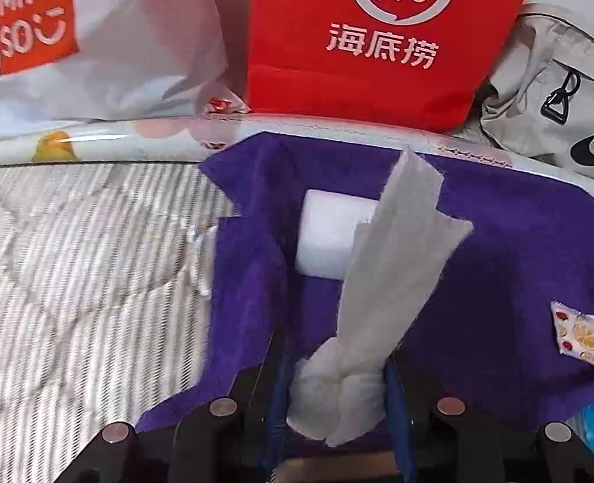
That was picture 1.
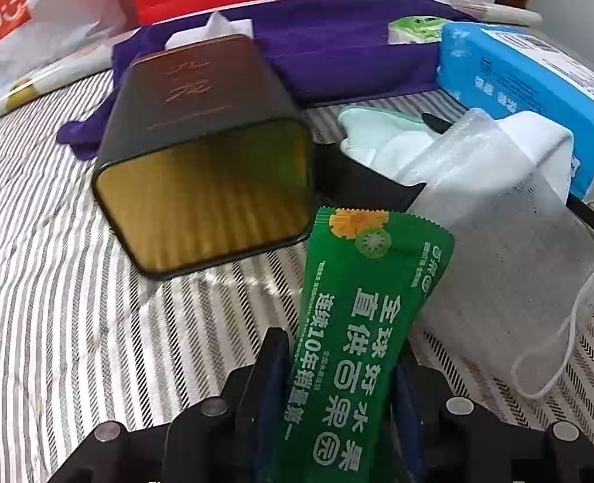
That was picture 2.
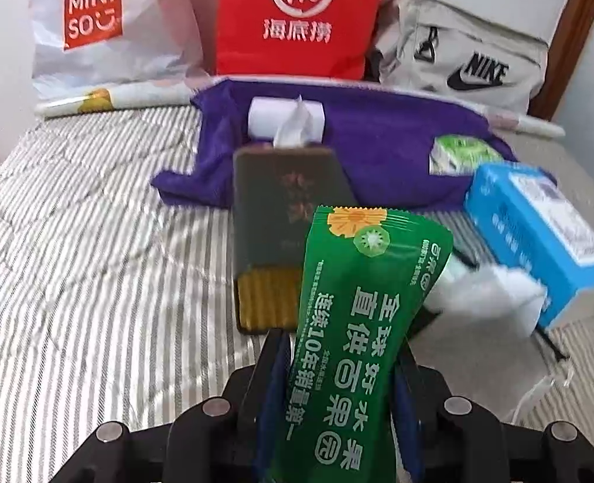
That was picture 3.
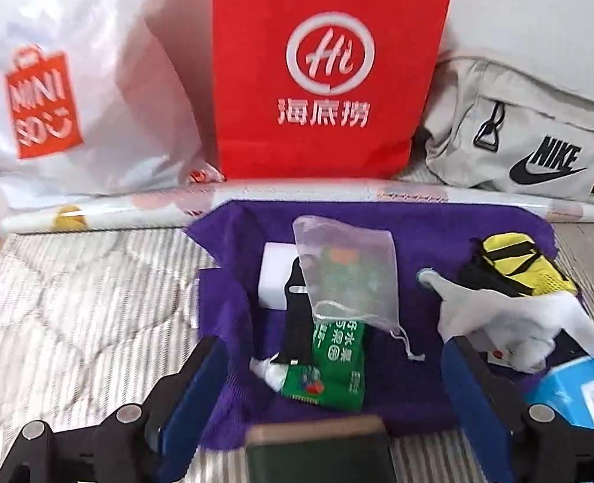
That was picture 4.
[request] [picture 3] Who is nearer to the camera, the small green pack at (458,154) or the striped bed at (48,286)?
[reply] Between the small green pack at (458,154) and the striped bed at (48,286), the one that comes first in depth is the striped bed.
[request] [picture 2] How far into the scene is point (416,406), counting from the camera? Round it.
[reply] From where the picture was taken, point (416,406) is about 7 cm away.
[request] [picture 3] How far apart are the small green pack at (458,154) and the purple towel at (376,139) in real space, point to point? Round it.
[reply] Between the small green pack at (458,154) and the purple towel at (376,139), the distance is 10 cm.
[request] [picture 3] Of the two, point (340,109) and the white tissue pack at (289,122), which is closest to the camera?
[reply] Of point (340,109) and the white tissue pack at (289,122), the shallower in depth is the white tissue pack at (289,122).
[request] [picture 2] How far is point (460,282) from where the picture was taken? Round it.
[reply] The z-distance from the camera to point (460,282) is 14 cm.
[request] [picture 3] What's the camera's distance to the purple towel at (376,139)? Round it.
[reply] The z-distance from the camera to the purple towel at (376,139) is 41 cm.
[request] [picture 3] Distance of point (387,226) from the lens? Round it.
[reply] The depth of point (387,226) is 10 cm.
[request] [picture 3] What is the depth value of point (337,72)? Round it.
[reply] Point (337,72) has a depth from the camera of 50 cm.
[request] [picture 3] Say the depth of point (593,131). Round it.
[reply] Relative to the camera, point (593,131) sits at a depth of 55 cm.
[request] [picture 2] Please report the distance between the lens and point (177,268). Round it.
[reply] The camera is separated from point (177,268) by 15 cm.
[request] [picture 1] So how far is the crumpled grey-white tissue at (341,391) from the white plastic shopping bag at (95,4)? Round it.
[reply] The 3D distance between the crumpled grey-white tissue at (341,391) and the white plastic shopping bag at (95,4) comes to 25 cm.
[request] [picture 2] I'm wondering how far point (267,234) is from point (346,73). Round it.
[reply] Taking depth into account, point (346,73) and point (267,234) are 14 cm apart.
